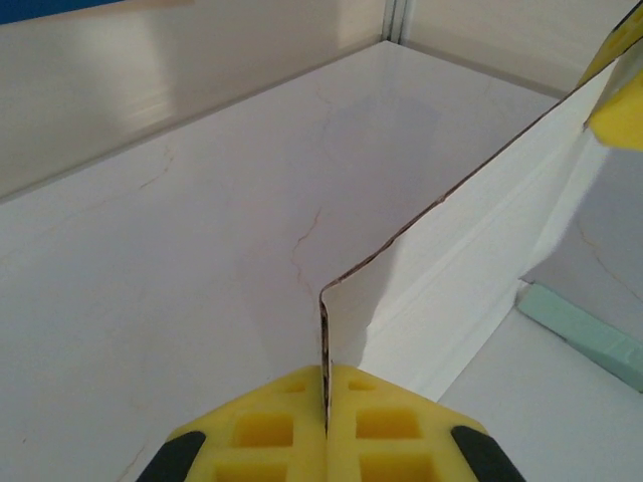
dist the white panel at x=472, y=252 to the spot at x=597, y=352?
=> around 18.5 centimetres
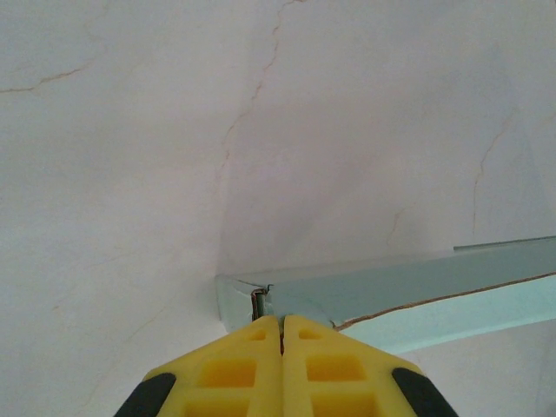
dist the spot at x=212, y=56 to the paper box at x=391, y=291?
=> around 22.0 centimetres
